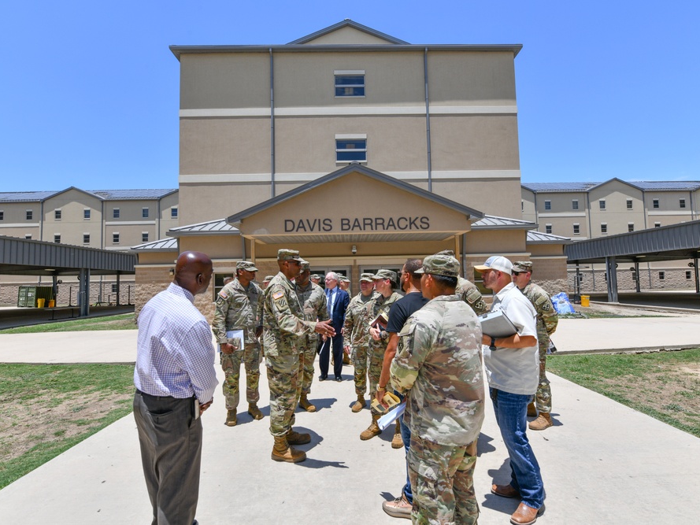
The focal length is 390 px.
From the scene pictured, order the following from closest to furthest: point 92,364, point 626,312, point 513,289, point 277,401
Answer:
point 513,289 < point 277,401 < point 92,364 < point 626,312

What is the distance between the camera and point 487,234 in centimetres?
1757

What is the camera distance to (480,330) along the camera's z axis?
261 centimetres

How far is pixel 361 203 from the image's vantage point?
1397cm

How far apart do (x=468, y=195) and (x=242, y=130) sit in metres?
13.7

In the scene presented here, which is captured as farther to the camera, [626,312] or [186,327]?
[626,312]

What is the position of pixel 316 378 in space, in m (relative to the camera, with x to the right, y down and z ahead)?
(-0.68, 2.39, 7.99)

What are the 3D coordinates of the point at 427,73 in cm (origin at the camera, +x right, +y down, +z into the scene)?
(472, -1146, 2357)

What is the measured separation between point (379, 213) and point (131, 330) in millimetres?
11493

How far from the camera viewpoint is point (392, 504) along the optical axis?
3.20 m

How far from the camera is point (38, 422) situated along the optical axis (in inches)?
224

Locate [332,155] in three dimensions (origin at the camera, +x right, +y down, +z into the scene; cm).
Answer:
(-101, -623, 2266)

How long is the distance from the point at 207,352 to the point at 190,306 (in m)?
0.32

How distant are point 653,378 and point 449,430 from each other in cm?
717

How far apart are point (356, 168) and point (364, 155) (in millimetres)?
9288

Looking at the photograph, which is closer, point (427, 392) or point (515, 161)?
point (427, 392)

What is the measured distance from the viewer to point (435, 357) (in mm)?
2434

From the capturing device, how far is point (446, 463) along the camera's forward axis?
2.42 m

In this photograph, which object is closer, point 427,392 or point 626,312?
point 427,392

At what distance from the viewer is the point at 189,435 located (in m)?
2.55

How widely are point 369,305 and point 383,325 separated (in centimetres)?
129

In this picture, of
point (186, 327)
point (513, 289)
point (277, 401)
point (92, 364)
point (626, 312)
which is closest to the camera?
point (186, 327)

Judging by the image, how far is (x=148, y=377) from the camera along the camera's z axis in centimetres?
245
